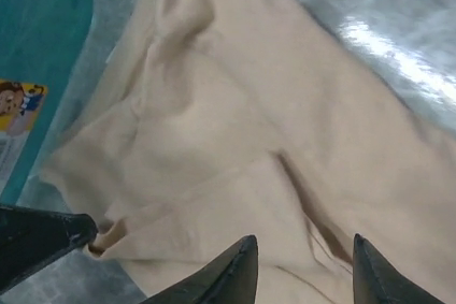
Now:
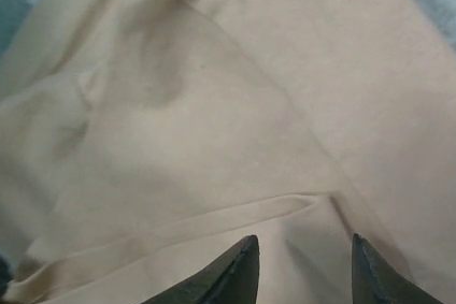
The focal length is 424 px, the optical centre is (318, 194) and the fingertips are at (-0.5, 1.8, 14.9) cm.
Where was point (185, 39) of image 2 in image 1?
[190, 67]
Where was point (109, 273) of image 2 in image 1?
[151, 223]
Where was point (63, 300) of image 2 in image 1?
[127, 243]
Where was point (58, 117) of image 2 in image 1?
[120, 129]
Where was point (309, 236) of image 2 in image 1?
[272, 183]
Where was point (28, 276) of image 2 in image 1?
[107, 231]
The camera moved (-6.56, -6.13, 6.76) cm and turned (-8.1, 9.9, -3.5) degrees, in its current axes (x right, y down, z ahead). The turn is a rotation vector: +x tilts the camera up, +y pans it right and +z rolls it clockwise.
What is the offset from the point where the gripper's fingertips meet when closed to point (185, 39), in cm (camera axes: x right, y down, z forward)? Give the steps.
Same point in image 1: (190, 67)
Lens distortion: small
With the camera's turn undone = (190, 67) rotated by (8.1, -9.9, 3.5) degrees = (105, -25)
Shift in x = 105 - 185 = -80 px
Pixels from centre = 105 - 318 = -213 px
Depth = (focal length * move right - pixels from centre * move ahead) / shift = (424 * (-6.56) - (-213) * 6.76) / (-80) = (-2781.44 - (-1439.88)) / (-80) = -1341.56 / (-80) = 16.8 cm
Right of the camera = (x - centre x) * depth / focal length = (185 - 318) * 16.8 / 424 = -5.3 cm
Down from the camera = (y - centre y) * depth / focal length = (39 - 194) * 16.8 / 424 = -6.1 cm
Offset = (right, down, depth) - fingertips = (-5.3, -6.1, 16.8) - (-0.5, 1.8, 14.9) = (-4.8, -7.9, 1.9) cm
Is that point where the fingertips would close? no
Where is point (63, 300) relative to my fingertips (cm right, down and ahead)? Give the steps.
Same point in image 1: (127, 243)
Lens distortion: small
With the camera's turn undone = (127, 243) rotated by (8.1, -9.9, 3.5) degrees = (30, 169)
Shift in y = 169 - 300 = -131 px
Pixels from centre = 169 - 194 = -25 px
Depth = (focal length * move down - pixels from centre * move ahead) / shift = (424 * (-6.13) - (-25) * 6.76) / (-131) = (-2599.12 - (-169)) / (-131) = -2430.12 / (-131) = 18.6 cm
Right of the camera = (x - centre x) * depth / focal length = (63 - 318) * 18.6 / 424 = -11.2 cm
Down from the camera = (y - centre y) * depth / focal length = (300 - 194) * 18.6 / 424 = 4.7 cm
Offset = (right, down, depth) - fingertips = (-11.2, 4.7, 18.6) - (-0.5, 1.8, 14.9) = (-10.7, 2.9, 3.7) cm
Is that point where the fingertips would close? no
